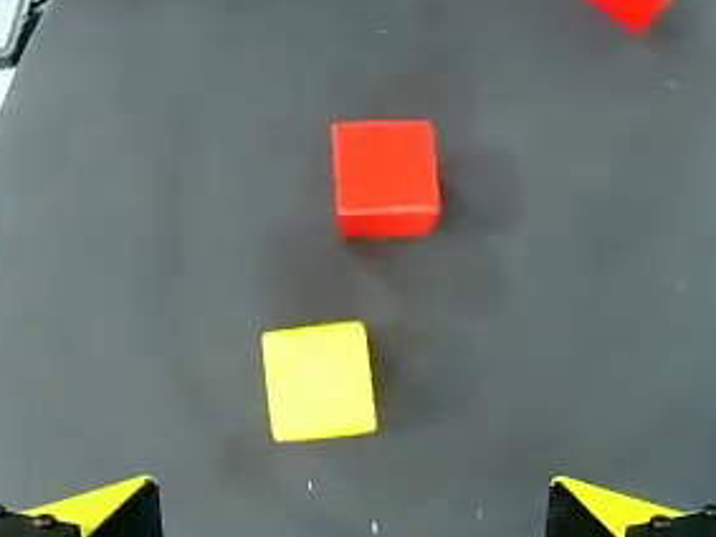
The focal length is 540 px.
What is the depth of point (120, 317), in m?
0.18
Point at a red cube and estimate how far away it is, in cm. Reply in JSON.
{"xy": [388, 183], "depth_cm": 15.4}
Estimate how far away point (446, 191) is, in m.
0.18
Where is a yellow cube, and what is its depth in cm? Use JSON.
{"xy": [320, 378], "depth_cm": 14.6}
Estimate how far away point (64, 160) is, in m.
0.18
